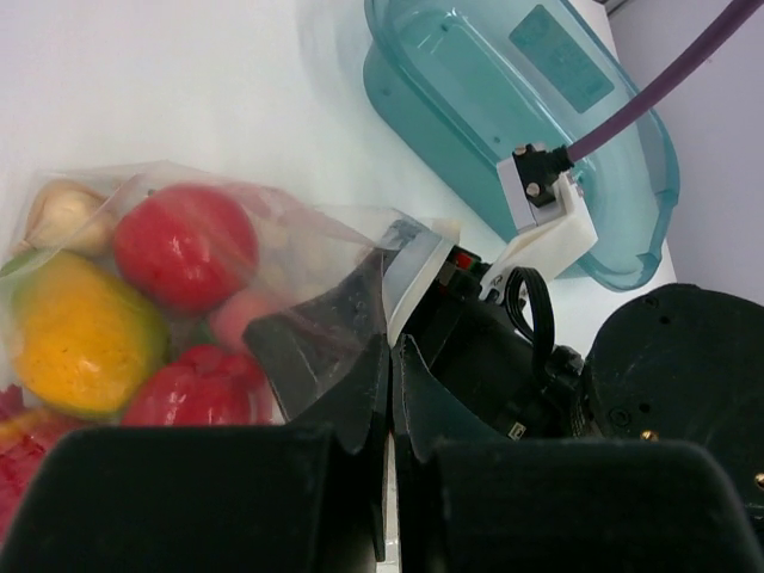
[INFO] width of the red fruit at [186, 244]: 7.5 cm
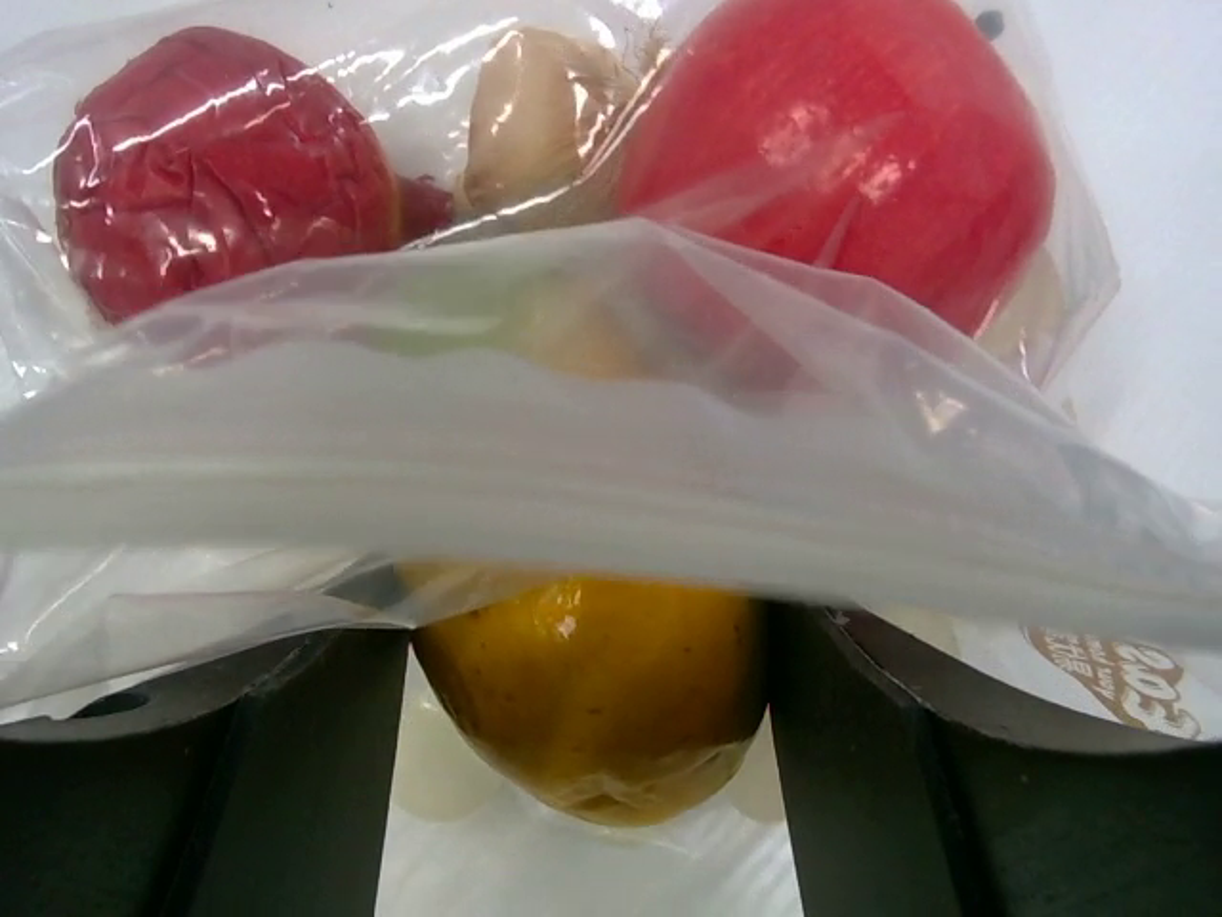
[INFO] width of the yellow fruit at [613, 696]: 5.2 cm
